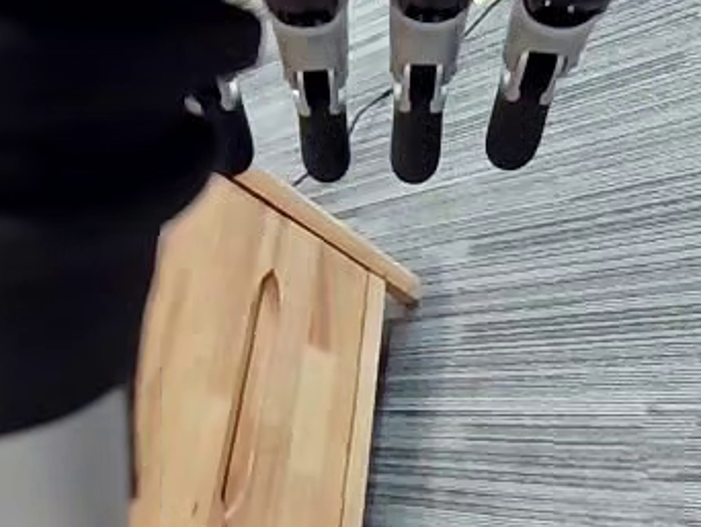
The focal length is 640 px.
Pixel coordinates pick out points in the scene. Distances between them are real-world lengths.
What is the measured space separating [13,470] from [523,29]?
0.119 m

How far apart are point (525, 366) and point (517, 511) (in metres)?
0.159

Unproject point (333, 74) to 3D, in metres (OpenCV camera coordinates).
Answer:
(-0.004, -0.048, 0.169)

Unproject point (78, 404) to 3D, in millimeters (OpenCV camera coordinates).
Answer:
(-28, 15, 68)

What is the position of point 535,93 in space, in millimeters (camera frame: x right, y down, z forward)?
(45, -41, 154)

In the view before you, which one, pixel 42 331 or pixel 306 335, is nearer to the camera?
pixel 42 331

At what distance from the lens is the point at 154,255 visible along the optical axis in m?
0.068

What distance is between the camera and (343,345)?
0.715 meters

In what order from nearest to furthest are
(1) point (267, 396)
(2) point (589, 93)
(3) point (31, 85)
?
1. (3) point (31, 85)
2. (1) point (267, 396)
3. (2) point (589, 93)

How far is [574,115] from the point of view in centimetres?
81.1

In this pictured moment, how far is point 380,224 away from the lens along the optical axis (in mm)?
951

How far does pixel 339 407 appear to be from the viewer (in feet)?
2.249

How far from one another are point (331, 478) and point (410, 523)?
0.136m

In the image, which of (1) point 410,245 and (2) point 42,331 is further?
(1) point 410,245

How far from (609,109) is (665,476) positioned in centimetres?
44.4

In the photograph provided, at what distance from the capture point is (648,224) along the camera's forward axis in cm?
69.1

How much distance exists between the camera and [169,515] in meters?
0.468

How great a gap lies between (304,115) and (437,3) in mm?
57

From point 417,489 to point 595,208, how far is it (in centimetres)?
39.2

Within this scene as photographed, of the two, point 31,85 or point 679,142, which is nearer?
point 31,85

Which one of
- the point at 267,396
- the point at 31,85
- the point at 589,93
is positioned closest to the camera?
the point at 31,85

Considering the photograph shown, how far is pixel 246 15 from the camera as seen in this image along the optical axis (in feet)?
0.212

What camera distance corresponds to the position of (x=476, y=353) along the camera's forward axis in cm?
75.5
